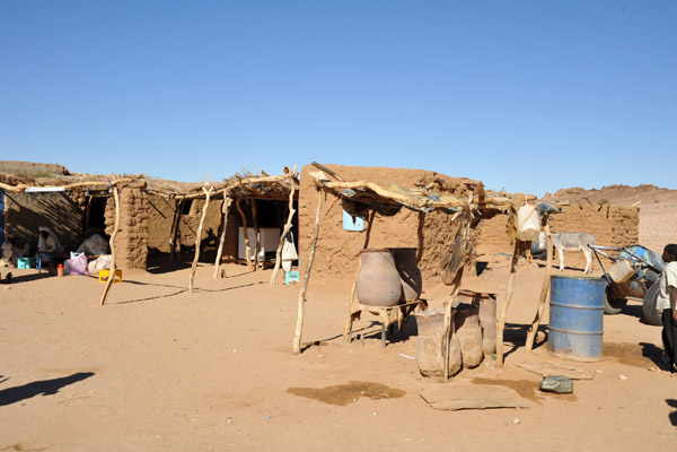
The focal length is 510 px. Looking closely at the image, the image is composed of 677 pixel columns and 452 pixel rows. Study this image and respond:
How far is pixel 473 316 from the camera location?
18.5 feet

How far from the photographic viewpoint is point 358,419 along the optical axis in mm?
4273

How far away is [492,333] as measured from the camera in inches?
235

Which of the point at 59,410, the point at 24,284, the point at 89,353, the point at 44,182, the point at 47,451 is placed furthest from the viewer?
the point at 44,182

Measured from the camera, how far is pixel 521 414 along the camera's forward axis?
4.37 meters

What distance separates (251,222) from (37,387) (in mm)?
11100

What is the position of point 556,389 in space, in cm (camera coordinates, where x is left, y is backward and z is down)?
(-209, -484, 156)

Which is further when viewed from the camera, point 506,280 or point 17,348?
point 506,280

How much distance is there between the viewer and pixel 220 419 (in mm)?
4234

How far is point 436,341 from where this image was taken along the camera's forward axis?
207 inches

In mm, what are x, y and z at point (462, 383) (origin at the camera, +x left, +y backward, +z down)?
(-1266, -5180, 1612)

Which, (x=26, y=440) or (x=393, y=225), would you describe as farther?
(x=393, y=225)

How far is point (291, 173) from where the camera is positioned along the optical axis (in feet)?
35.1

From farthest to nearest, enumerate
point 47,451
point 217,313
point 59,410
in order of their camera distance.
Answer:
point 217,313, point 59,410, point 47,451

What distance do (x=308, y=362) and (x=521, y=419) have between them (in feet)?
8.63

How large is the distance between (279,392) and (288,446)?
127 centimetres

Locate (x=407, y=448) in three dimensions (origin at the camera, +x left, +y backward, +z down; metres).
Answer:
(-0.51, -3.70, 1.62)

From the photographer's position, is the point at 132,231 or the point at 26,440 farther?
the point at 132,231

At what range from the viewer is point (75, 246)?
15.4m

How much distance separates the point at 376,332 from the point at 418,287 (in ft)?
3.97

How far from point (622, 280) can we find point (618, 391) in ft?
13.4

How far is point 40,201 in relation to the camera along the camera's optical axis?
47.3ft

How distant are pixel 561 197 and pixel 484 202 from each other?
43609 mm
